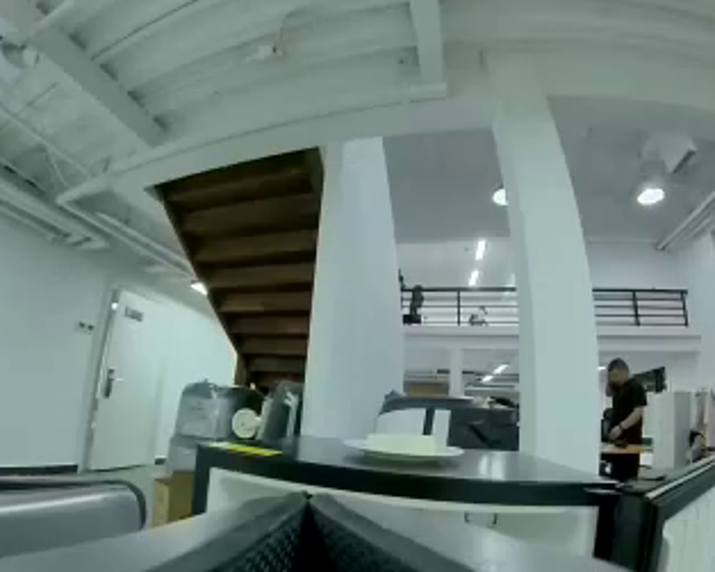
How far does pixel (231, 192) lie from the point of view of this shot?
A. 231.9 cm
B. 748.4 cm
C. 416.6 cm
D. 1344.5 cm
A
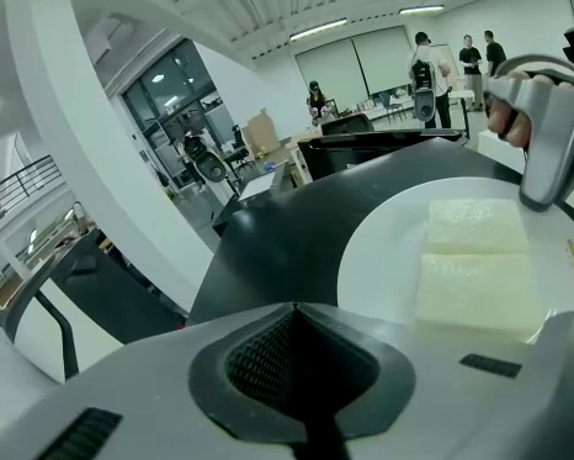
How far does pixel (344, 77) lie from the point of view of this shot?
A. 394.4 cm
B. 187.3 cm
A
